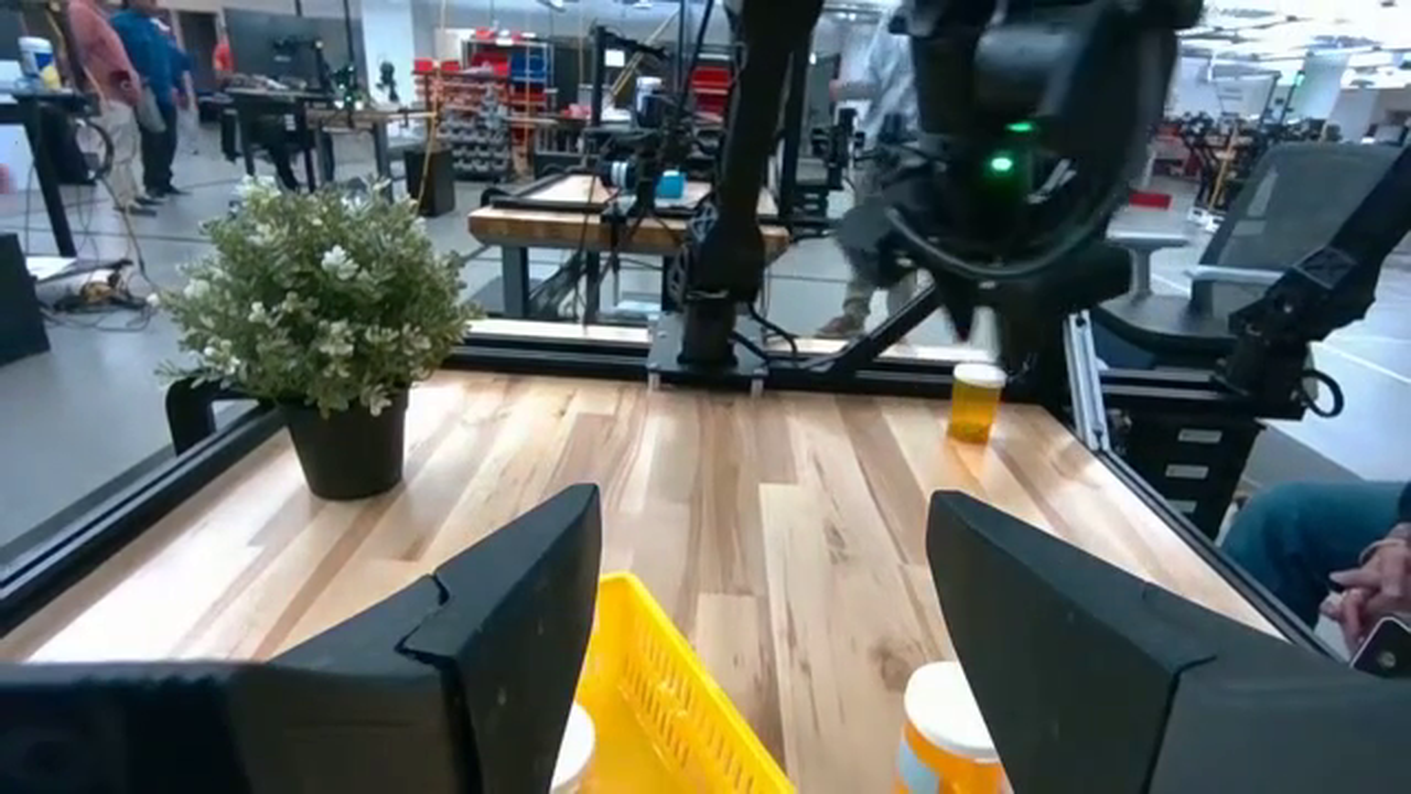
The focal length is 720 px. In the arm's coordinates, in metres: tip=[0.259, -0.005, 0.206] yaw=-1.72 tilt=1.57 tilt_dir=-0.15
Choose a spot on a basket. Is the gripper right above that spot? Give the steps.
Basket: at (662, 698)
Spot straight below the gripper: below the picture
Gap right in the picture ≈ -0.024 m
Gap up in the picture ≈ 0.158 m
Picture right, in the arm's axes = (cos(yaw), sin(yaw)) = (cos(-1.72), sin(-1.72)) = (-0.149, -0.989)
Picture up, in the arm's axes = (-sin(yaw), cos(yaw)) = (0.989, -0.149)
Move = gap right · picture right + gap up · picture up = -0.024 · (-0.149, -0.989) + 0.158 · (0.989, -0.149) = (0.160, 0.000) m
Target = tip + move = (0.259, -0.005) + (0.160, 0.000) = (0.419, -0.005) m
Length of the move = √(0.160² + 0.000²) = 0.160 m
Lined up (within 0.02 m)? 0.160 ≥ 0.02, so no
